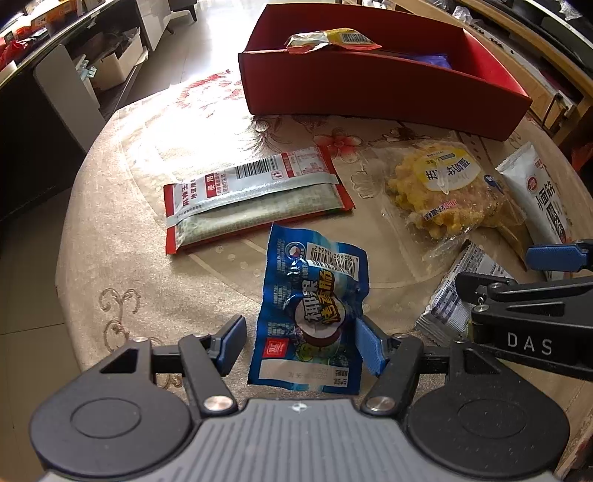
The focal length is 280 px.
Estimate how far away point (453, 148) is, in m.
0.177
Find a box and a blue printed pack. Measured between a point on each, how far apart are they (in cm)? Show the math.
Box: pixel (476, 98), depth ≈ 18.1 cm
Blue printed pack: pixel (315, 281), depth ≈ 13.8 cm
Offset in the image plane ≈ 21.9 cm
Depth offset = 18.1 − 13.8 = 4.3 cm
Straight-line distance = √(offset in the image plane² + depth offset²) = √(21.9² + 4.3²) = 22.3 cm
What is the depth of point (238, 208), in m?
0.178
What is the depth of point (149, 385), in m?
0.062
